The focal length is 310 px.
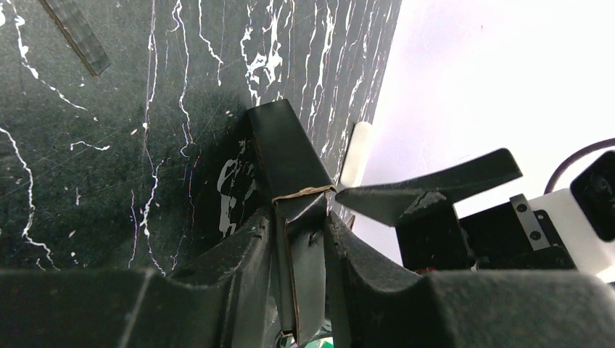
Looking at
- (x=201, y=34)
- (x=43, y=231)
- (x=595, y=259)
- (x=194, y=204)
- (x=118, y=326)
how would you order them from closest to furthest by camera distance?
1. (x=118, y=326)
2. (x=43, y=231)
3. (x=201, y=34)
4. (x=194, y=204)
5. (x=595, y=259)

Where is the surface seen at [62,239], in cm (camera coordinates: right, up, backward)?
(-7.7, -2.0, -9.9)

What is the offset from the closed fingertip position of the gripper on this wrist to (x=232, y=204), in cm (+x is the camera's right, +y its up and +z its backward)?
(-4.1, 0.1, -4.8)

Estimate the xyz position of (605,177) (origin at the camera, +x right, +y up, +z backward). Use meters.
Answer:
(0.181, 0.000, -0.185)

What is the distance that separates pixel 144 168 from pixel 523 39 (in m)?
0.705

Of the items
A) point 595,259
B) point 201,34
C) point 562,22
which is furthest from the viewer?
point 562,22

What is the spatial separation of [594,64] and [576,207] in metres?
0.528

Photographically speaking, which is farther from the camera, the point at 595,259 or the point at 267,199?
the point at 595,259

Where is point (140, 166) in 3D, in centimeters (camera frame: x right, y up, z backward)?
(-6.3, 0.4, -12.1)

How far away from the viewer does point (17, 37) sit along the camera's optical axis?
0.076 meters

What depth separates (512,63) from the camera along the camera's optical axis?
0.590m

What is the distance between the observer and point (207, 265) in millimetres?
80

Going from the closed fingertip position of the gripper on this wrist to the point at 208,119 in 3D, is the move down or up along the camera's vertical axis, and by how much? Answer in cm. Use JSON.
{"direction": "up", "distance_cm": 4.6}

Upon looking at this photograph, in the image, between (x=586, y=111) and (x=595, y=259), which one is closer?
(x=595, y=259)

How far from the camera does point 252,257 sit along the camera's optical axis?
89 millimetres

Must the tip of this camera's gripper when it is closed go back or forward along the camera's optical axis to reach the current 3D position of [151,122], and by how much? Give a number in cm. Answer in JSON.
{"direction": "back", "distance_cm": 2.9}

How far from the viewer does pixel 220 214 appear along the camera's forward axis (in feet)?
0.617

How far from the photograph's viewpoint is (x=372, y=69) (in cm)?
50.6

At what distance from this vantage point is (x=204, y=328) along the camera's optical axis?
0.150 ft

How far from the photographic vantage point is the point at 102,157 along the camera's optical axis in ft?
0.345

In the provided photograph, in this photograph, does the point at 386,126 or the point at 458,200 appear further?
the point at 386,126

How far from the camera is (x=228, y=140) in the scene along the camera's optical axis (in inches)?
6.82

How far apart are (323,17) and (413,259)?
206mm

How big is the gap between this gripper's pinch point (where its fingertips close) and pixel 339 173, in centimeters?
33.6

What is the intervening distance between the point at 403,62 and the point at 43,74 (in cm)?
67.0

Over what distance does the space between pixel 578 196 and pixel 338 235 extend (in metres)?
0.201

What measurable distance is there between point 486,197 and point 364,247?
66.3cm
